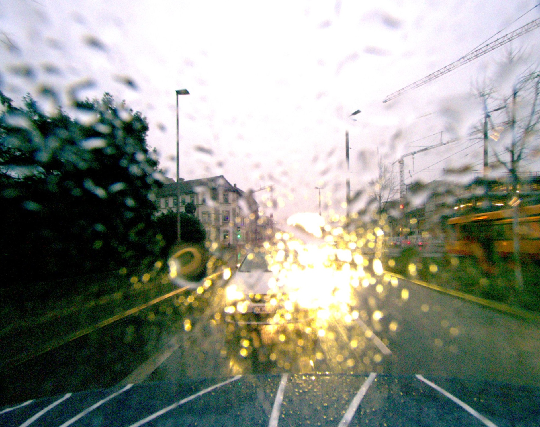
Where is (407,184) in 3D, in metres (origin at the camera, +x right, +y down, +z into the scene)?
(26.85, -5.55, 49.70)

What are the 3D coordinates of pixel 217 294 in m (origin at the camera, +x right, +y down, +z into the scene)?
(-1.76, 2.75, 8.72)

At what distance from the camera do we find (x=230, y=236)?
174ft

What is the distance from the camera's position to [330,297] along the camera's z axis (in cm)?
729

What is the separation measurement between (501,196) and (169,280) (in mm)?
80127

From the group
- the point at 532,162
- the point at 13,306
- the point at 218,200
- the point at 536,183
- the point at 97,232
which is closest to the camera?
the point at 13,306

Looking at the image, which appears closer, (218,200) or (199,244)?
(199,244)

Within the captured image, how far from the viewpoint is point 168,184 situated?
67210 mm

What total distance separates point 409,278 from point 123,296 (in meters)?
9.80

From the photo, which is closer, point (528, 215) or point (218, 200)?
point (528, 215)

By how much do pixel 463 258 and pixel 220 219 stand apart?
138 ft

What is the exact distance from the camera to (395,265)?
14803 millimetres

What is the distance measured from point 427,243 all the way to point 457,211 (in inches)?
720

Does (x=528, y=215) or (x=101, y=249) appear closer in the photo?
(x=101, y=249)

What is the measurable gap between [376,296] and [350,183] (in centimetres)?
1678

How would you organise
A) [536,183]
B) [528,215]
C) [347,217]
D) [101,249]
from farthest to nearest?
1. [536,183]
2. [347,217]
3. [528,215]
4. [101,249]

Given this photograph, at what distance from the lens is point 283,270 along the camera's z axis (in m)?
6.55

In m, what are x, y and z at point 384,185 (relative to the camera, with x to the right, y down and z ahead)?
(7.58, -1.79, 16.82)

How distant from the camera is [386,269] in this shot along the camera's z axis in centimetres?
1228

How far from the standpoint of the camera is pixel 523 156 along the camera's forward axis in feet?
22.3

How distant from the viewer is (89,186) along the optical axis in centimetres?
891

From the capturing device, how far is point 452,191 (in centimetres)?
7293

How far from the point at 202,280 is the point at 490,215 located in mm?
17128
